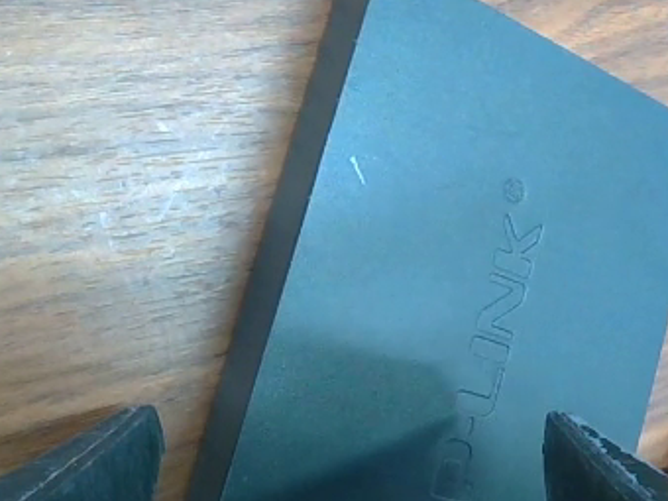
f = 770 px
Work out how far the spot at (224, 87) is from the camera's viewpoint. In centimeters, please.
17.0
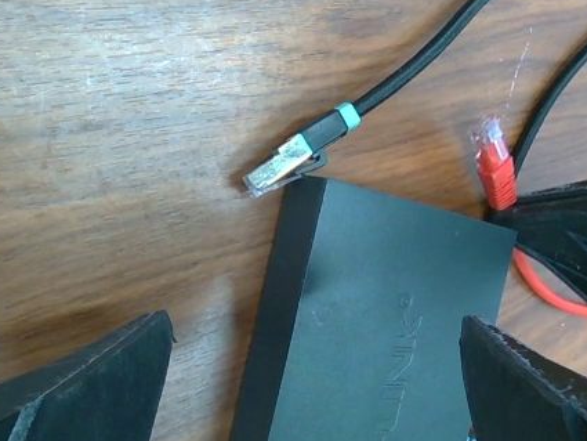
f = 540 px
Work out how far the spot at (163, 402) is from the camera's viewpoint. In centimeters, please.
17.9
